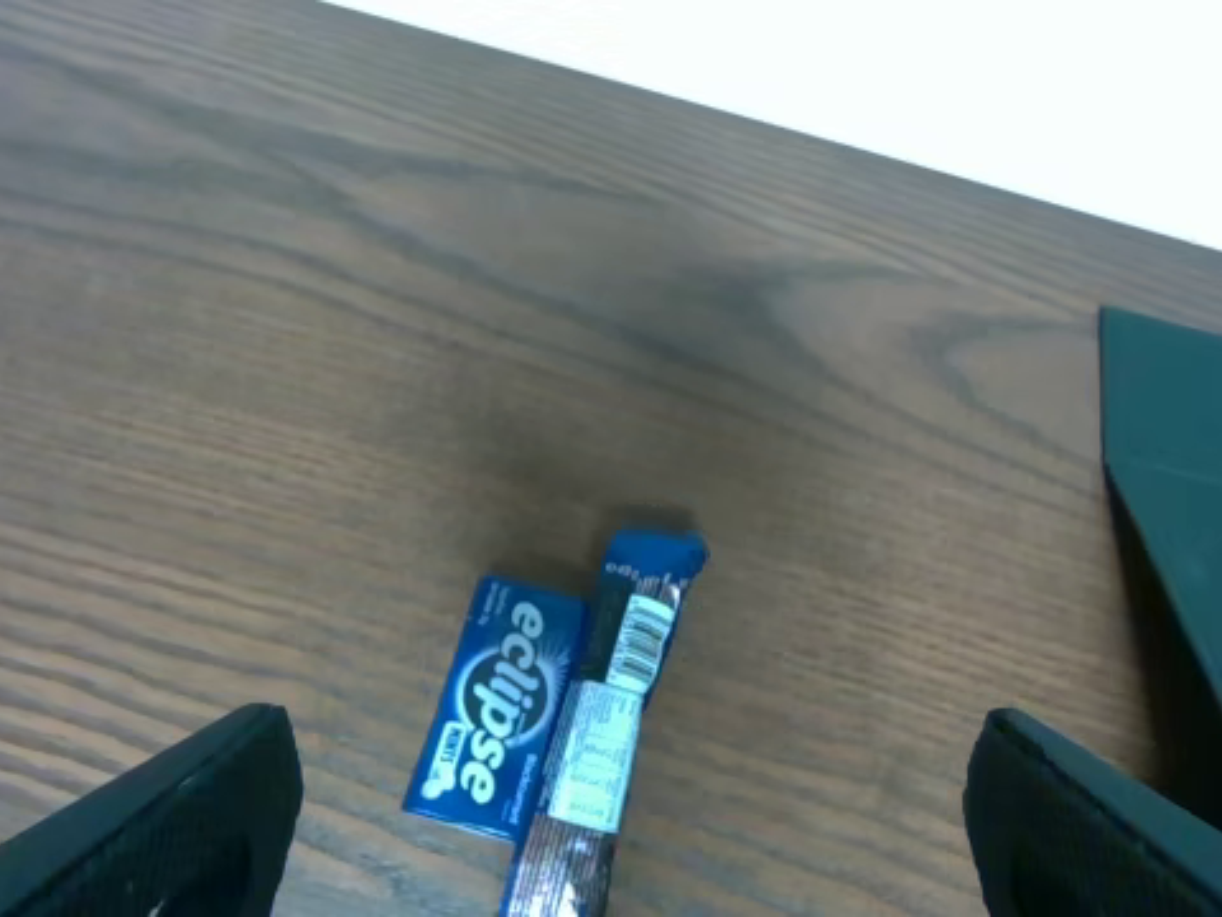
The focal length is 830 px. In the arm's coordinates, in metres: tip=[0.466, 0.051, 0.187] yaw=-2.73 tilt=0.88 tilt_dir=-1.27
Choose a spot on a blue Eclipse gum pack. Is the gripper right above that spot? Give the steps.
Blue Eclipse gum pack: at (477, 775)
Where the gripper would land: (550, 795)
Offset right in the image: about -0.022 m
Offset up in the image: about 0.005 m
Image right, in the arm's axes = (cos(yaw), sin(yaw)) = (cos(-2.73), sin(-2.73)) = (-0.916, -0.400)
Image up, in the arm's axes = (-sin(yaw), cos(yaw)) = (0.400, -0.916)
Move = offset right * image right + offset up * image up = -0.022 * (-0.916, -0.400) + 0.005 * (0.400, -0.916) = (0.022, 0.004) m
Target = tip + move = (0.466, 0.051) + (0.022, 0.004) = (0.488, 0.055) m
Length of the move = sqrt(0.022^2 + 0.004^2) = 0.022 m
Lined up (within 0.02 m)? 0.022 >= 0.02, so no
